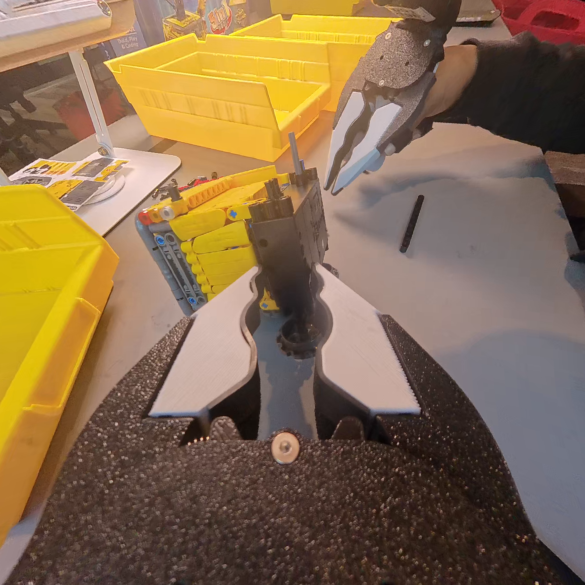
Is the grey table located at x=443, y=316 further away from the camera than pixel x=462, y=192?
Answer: No.
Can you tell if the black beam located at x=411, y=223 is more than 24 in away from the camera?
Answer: No.
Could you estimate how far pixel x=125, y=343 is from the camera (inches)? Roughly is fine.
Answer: 9
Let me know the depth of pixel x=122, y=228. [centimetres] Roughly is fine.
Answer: 31
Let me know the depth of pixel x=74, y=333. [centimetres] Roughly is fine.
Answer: 18
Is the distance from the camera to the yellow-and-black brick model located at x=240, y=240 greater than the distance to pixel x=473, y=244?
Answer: No.
